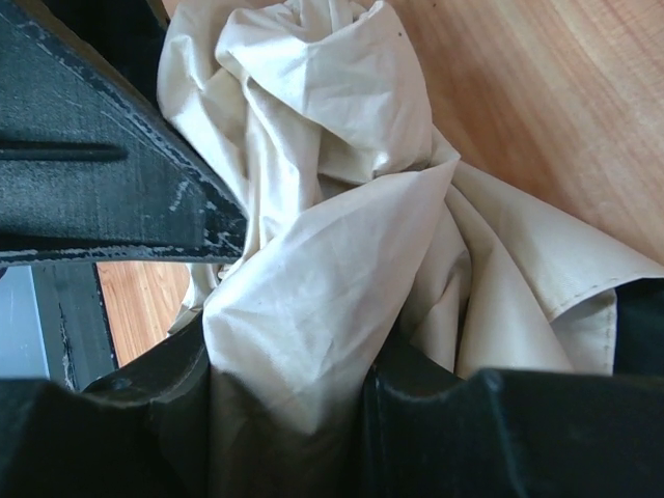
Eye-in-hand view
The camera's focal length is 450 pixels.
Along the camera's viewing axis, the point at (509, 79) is 124 mm out.
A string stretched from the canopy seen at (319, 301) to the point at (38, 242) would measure 66 mm.
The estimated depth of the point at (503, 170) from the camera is 125 mm.
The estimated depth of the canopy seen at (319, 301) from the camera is 81 mm.
